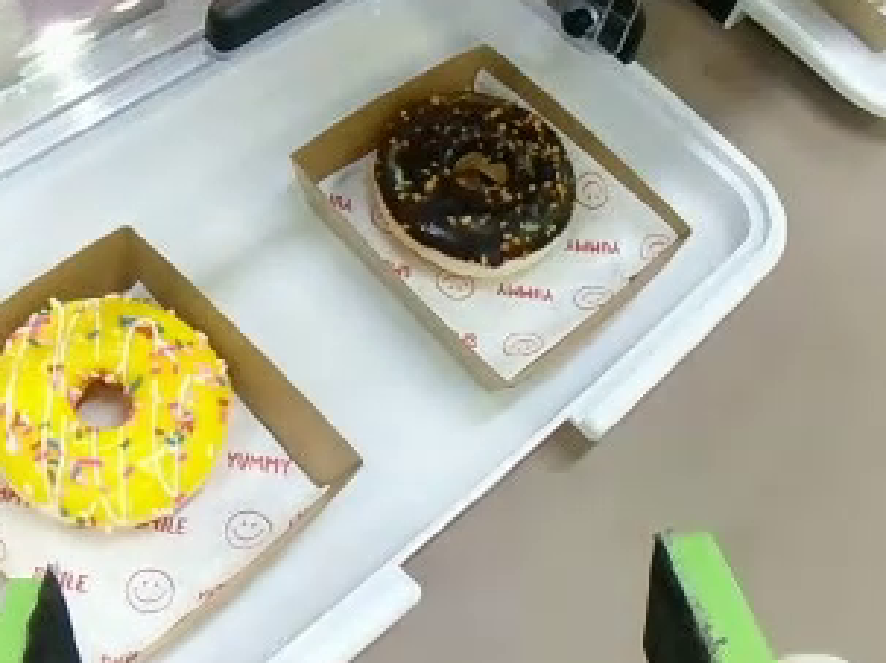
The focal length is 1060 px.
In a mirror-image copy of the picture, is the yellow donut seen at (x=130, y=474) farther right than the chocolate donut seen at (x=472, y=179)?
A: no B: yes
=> B
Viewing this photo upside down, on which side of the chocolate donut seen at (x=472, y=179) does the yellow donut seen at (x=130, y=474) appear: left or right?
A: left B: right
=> B
